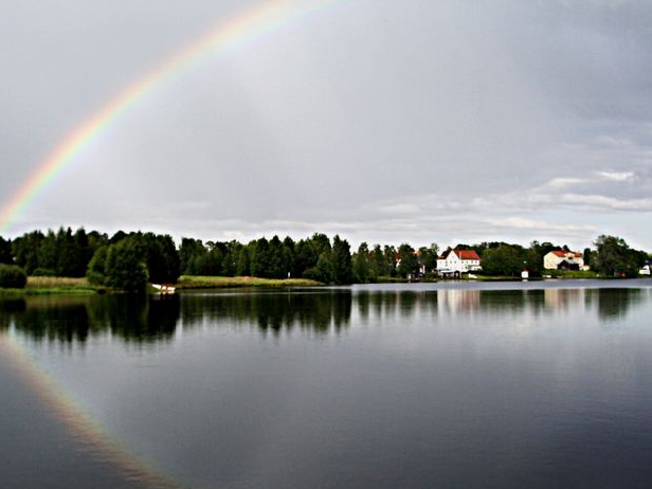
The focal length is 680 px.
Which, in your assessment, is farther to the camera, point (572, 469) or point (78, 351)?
point (78, 351)

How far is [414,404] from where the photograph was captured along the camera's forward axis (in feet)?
68.8

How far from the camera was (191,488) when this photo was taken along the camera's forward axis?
1335cm

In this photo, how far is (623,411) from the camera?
65.4ft

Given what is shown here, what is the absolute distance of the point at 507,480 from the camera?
45.1 ft

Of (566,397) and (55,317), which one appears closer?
(566,397)

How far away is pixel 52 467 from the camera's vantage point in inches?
588

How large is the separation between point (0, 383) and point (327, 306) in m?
49.6

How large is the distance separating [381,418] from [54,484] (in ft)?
29.4

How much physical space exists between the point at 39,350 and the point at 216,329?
44.8ft

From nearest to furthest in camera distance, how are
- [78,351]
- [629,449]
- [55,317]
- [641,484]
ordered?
[641,484], [629,449], [78,351], [55,317]

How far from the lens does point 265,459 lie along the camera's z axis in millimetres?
15335

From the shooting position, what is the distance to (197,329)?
153ft

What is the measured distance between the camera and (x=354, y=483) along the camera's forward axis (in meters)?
13.6

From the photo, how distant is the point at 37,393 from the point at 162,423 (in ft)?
24.0

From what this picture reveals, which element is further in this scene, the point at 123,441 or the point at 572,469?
the point at 123,441

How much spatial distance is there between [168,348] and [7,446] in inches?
763

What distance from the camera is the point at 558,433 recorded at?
1750 cm

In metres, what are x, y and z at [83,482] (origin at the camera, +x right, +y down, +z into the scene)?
(-5.00, 4.90, 13.85)

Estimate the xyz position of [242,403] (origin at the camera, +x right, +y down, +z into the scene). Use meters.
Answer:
(-2.65, 5.09, 21.56)

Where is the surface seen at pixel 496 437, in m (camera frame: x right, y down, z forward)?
(4.30, 4.87, 17.05)

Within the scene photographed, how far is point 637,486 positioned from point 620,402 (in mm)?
8364

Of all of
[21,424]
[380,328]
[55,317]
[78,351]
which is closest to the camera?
[21,424]
